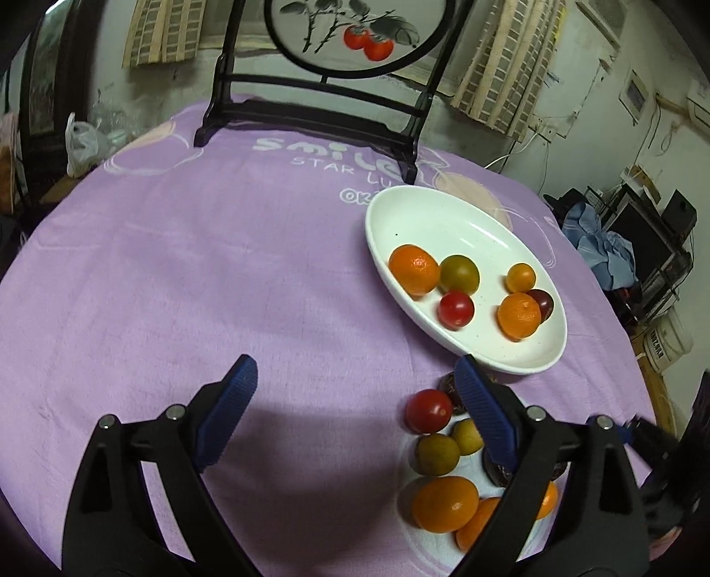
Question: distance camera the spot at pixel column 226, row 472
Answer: Its depth is about 0.11 m.

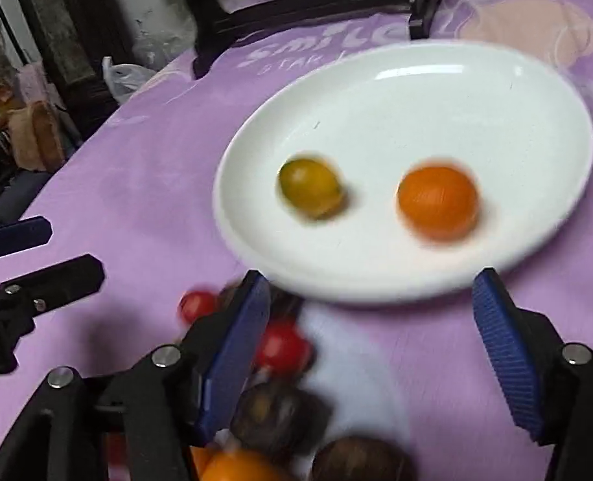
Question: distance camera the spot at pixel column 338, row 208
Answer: Its depth is about 0.25 m.

